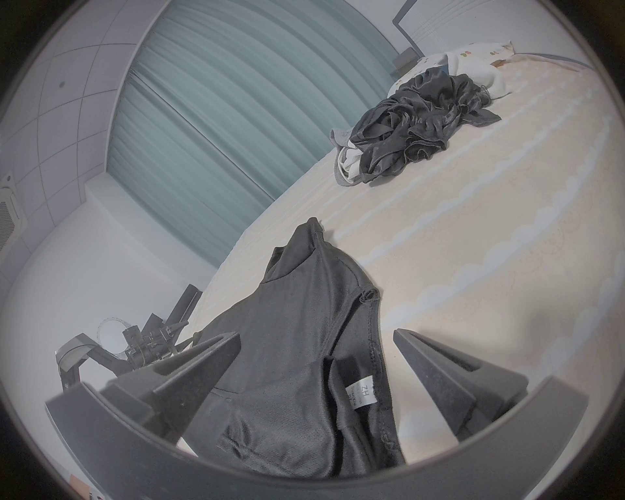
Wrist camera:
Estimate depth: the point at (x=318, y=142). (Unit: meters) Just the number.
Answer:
1.307
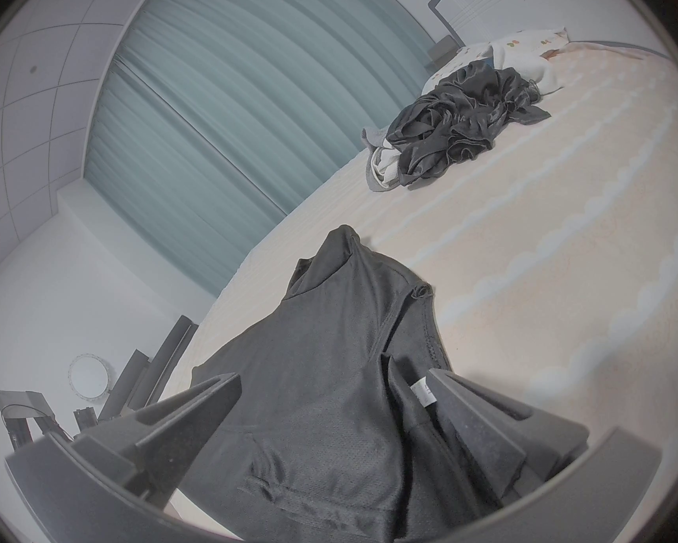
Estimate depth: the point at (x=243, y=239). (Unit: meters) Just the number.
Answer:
1.863
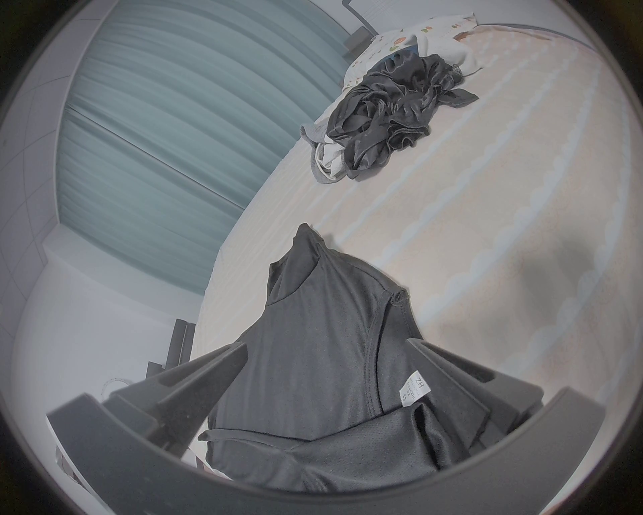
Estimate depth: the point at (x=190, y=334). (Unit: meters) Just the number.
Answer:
1.749
